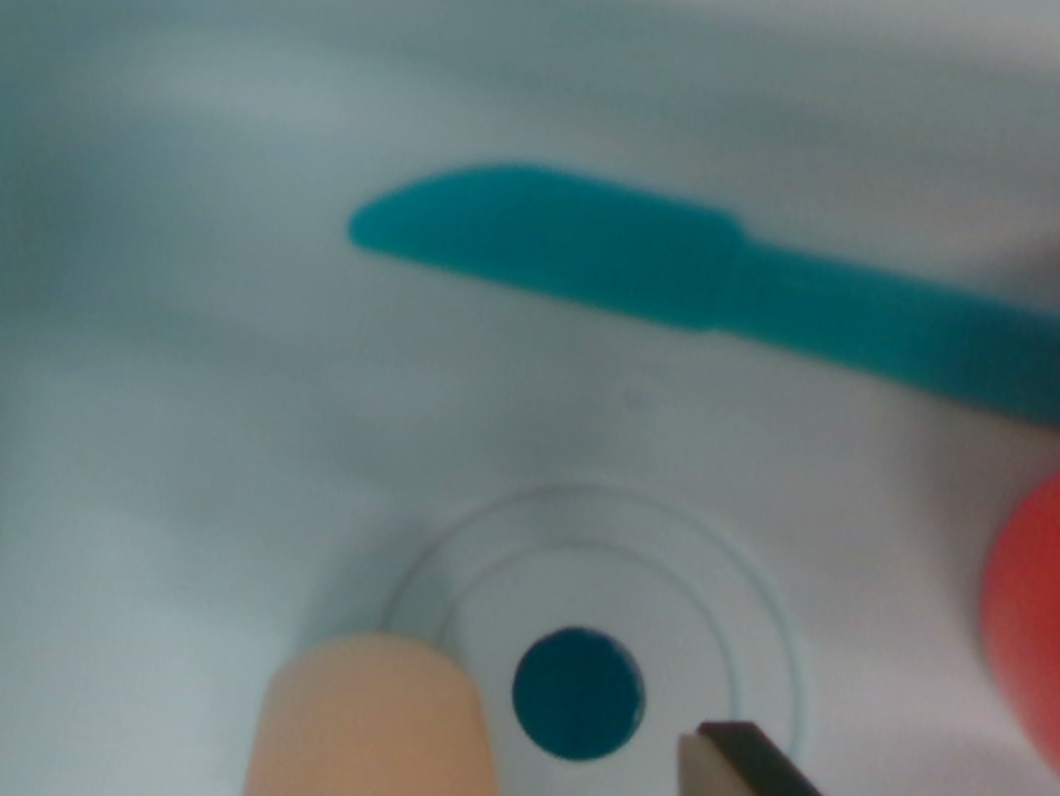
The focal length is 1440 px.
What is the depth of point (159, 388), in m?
0.206
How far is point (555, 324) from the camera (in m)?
0.204
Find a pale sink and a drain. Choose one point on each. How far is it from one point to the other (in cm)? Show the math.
Pale sink: pixel (31, 466), depth ~ 20.6 cm
Drain: pixel (577, 688), depth ~ 20.4 cm
Offset in the image plane ~ 8.3 cm
Depth offset = 20.6 - 20.4 = 0.2 cm
Distance = sqrt(offset in the image plane**2 + depth offset**2) = sqrt(8.3**2 + 0.2**2) = 8.3 cm
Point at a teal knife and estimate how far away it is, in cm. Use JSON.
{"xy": [574, 251], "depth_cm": 20.3}
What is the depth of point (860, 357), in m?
0.201
